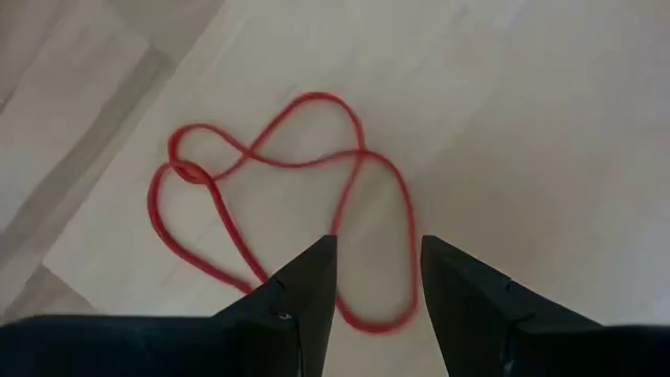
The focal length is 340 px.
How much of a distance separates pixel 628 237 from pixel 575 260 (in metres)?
0.019

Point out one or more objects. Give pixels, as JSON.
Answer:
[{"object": "twisted red band", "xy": [295, 164]}]

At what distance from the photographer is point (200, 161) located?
0.125 metres

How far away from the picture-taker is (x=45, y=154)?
130 millimetres

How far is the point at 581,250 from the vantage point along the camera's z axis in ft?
0.386

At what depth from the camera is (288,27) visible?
0.114 meters

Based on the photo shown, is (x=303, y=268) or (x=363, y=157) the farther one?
(x=363, y=157)

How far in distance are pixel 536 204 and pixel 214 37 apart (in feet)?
0.413

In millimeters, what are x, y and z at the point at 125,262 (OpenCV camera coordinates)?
(-85, 28, 135)

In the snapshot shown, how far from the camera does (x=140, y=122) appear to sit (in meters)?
0.124

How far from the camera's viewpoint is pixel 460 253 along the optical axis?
92 millimetres

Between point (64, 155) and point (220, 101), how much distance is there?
67mm

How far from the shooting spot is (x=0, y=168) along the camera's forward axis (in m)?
0.132

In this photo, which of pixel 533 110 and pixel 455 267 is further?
pixel 533 110

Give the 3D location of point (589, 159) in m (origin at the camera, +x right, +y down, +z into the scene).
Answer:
(0.084, -0.011, 0.112)

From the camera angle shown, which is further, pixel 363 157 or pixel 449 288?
pixel 363 157

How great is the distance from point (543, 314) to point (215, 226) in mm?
108

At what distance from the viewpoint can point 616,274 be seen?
118mm
